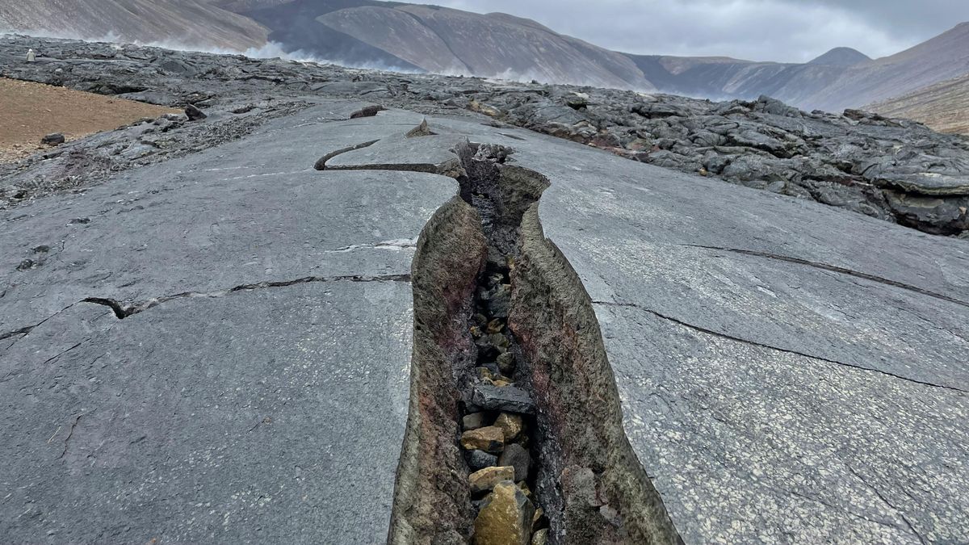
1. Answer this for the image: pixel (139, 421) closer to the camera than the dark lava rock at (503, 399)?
yes
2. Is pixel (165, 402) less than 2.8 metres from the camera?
yes
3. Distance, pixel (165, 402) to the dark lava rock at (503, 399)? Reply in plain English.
They're about 0.94 metres apart.
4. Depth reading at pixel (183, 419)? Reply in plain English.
Somewhere near 1.36 metres.
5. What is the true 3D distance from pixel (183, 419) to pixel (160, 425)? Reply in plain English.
0.05 metres
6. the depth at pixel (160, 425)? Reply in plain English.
Its depth is about 1.34 metres.
